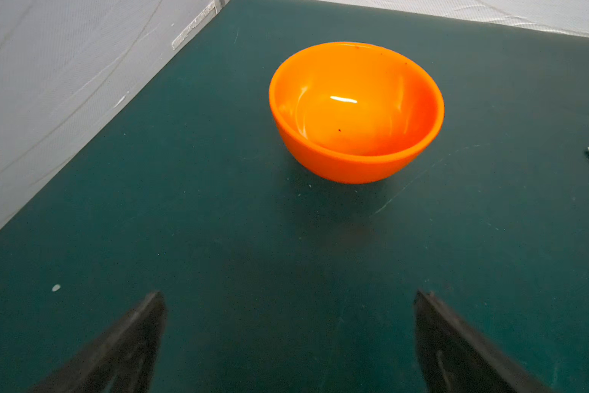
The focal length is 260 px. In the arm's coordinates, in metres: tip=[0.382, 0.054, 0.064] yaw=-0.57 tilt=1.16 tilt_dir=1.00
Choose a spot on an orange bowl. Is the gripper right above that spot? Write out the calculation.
Orange bowl: pixel (357, 106)
Spot straight below the gripper: (292, 332)
Gap right in the image ≈ 0.055 m
Gap up in the image ≈ 0.148 m
Image right, in the arm's axes = (cos(yaw), sin(yaw)) = (cos(-0.57), sin(-0.57)) = (0.842, -0.540)
Image up, in the arm's axes = (-sin(yaw), cos(yaw)) = (0.540, 0.842)
Move = gap right × image right + gap up × image up = 0.055 × (0.842, -0.540) + 0.148 × (0.540, 0.842) = (0.126, 0.095) m
Goal = tip + move = (0.382, 0.054) + (0.126, 0.095) = (0.508, 0.149) m
Length of the move = √(0.126² + 0.095²) = 0.158 m
Lined up (within 0.02 m)? 0.158 ≥ 0.02, so no
